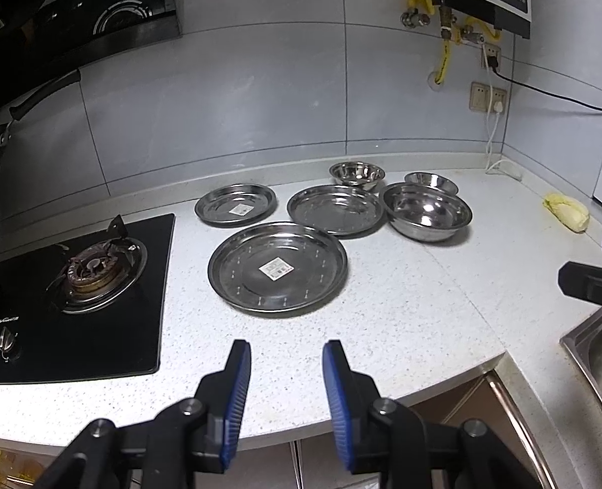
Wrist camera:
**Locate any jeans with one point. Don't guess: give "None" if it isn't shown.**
None

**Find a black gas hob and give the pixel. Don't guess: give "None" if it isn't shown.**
column 56, row 295

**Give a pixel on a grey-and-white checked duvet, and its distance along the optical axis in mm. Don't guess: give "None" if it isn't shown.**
None

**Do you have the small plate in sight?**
Yep

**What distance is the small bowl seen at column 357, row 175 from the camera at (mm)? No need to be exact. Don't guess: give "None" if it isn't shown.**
733 mm

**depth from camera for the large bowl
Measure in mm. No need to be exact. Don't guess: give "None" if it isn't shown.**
594 mm

